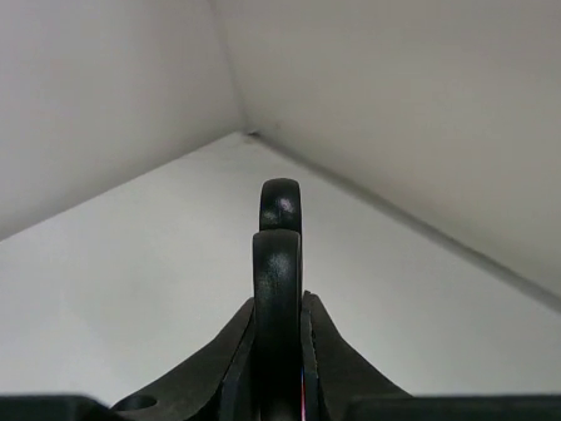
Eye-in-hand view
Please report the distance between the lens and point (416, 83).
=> Approximately 558 millimetres.
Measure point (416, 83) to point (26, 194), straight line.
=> My estimate is 658 millimetres.
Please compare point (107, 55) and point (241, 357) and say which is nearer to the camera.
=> Point (241, 357) is closer to the camera.
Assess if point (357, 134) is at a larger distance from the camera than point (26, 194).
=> no
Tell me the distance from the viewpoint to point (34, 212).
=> Its depth is about 867 millimetres.
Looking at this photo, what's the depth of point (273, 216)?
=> Maybe 125 millimetres.
